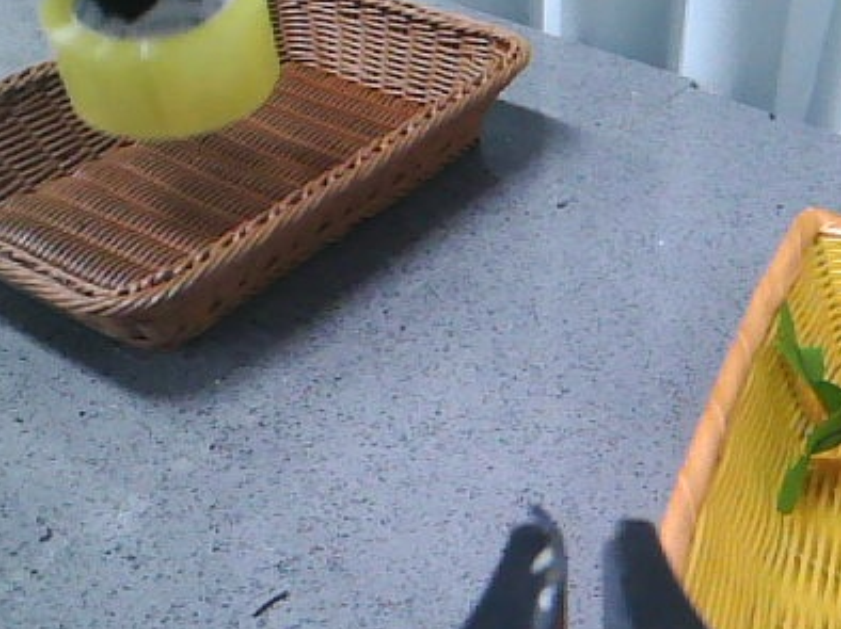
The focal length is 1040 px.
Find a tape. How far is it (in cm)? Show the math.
Location: (171, 73)
Edge pixels: (61, 77), (268, 10)
Span in the image = √((268 - 61)² + (77 - 10)²) = 218 px
True span ≈ 11.1 cm
Depth = focal length · true span / span in the image = 1040 · 11.1 / 218 = 53.0 cm
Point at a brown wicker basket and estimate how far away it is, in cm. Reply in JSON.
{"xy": [144, 239], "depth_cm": 59.6}
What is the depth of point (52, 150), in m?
0.646
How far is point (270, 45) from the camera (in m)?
0.570
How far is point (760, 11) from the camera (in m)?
0.753
